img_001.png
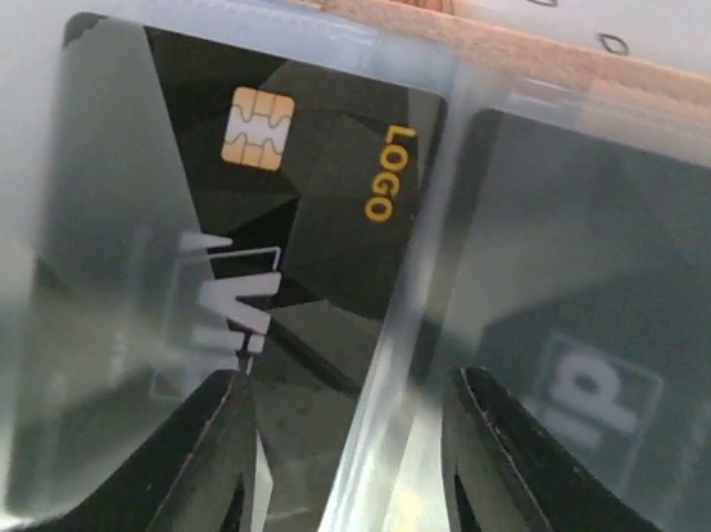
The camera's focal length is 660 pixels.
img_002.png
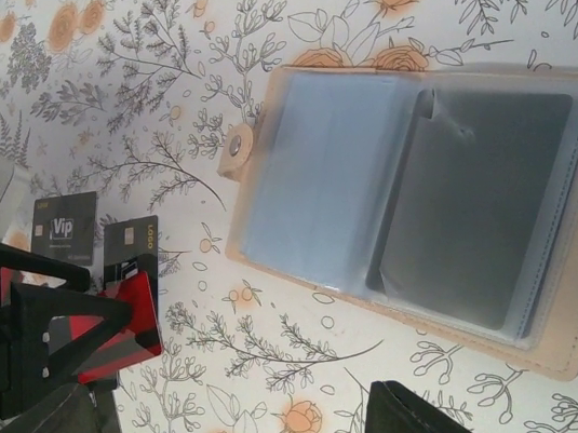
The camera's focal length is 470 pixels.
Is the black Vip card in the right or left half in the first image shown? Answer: right
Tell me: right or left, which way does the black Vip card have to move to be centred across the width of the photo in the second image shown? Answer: right
